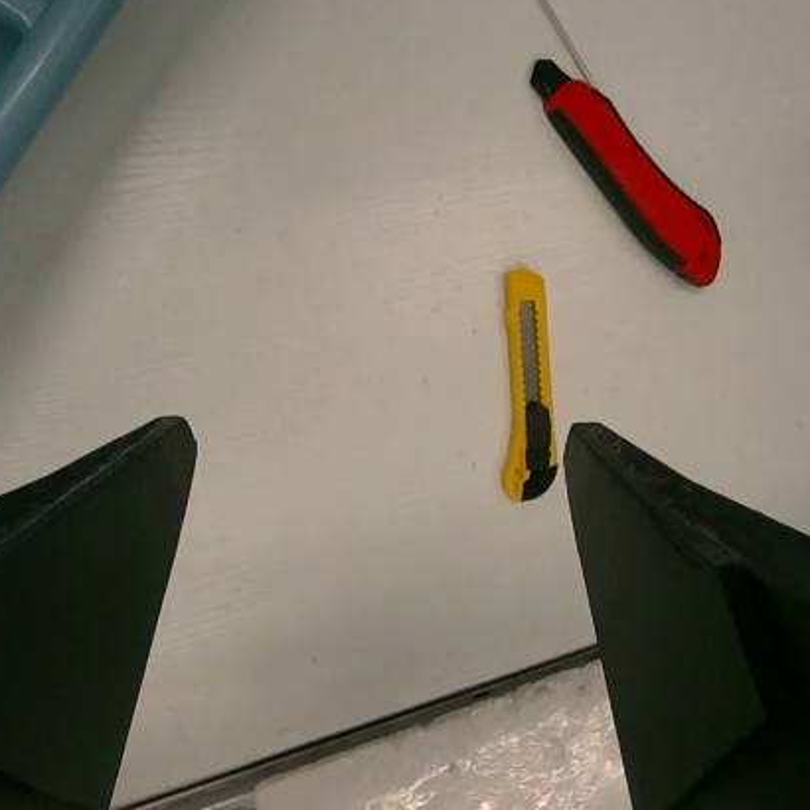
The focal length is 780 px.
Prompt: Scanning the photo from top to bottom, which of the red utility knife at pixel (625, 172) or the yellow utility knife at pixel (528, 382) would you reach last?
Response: the yellow utility knife

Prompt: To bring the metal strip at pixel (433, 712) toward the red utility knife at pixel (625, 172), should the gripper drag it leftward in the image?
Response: no

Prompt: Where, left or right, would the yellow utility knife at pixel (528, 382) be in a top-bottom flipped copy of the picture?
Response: right

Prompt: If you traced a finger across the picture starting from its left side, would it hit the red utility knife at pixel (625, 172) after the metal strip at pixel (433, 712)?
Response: yes

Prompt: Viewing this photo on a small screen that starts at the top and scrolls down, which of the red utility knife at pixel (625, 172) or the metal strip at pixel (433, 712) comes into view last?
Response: the metal strip

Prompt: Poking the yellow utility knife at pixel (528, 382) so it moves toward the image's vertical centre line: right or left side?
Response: right

